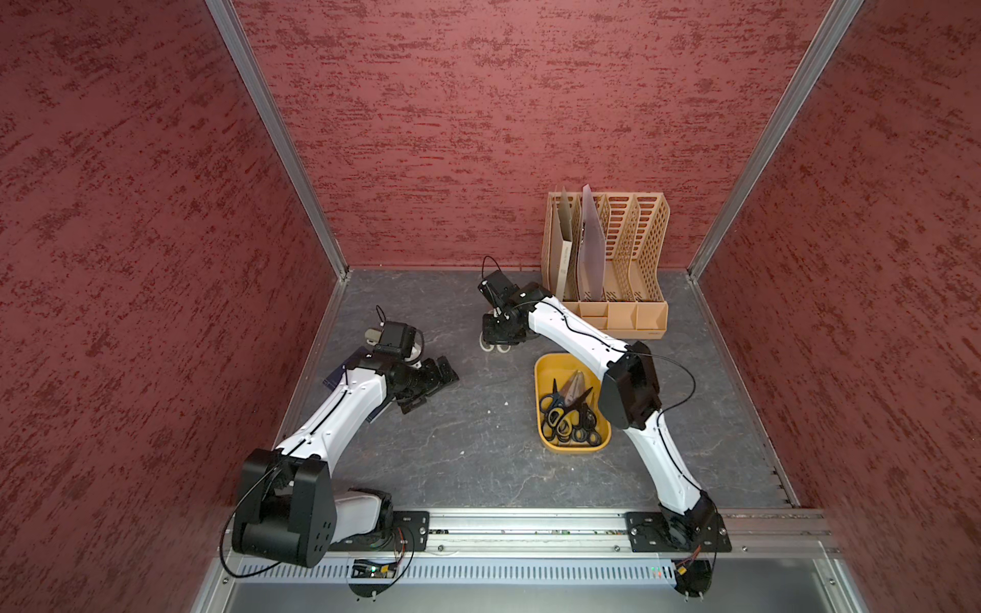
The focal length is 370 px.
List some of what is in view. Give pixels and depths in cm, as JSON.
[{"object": "translucent purple document folder", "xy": [592, 281], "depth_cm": 119.0}, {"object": "aluminium base rail", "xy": [471, 530], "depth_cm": 77.2}]
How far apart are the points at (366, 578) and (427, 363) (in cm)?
43.4
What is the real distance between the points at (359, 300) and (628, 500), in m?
0.915
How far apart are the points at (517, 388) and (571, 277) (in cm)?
32.0
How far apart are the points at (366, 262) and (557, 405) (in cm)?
79.8
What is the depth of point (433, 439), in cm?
87.8
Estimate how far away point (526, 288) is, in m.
0.714
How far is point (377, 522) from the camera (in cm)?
64.5
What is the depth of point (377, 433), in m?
0.887
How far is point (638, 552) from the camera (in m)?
0.732
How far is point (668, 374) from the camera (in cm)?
99.4
